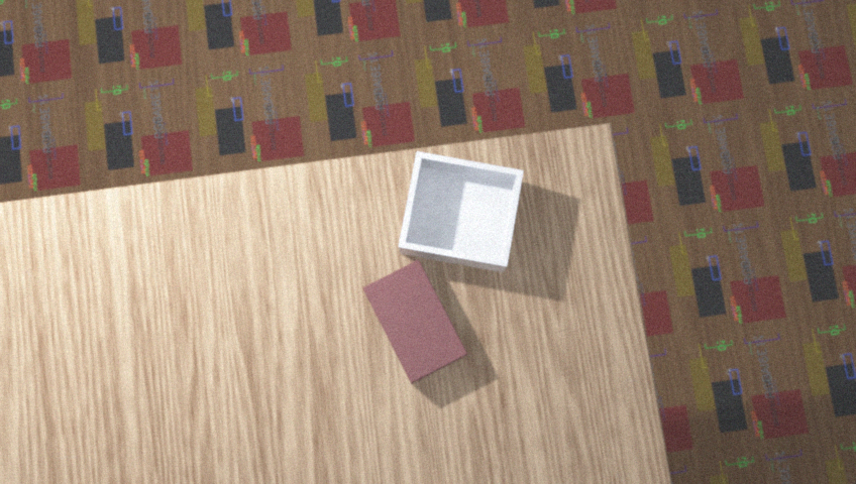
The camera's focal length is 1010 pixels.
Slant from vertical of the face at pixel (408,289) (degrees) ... 90°
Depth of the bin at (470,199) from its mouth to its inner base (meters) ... 0.036 meters
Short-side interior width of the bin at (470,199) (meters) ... 0.079 meters
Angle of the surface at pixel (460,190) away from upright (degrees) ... 90°
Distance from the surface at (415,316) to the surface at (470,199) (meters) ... 0.125 meters
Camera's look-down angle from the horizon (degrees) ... 81°
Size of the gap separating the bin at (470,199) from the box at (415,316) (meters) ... 0.005 meters
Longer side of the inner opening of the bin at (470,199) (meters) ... 0.088 meters
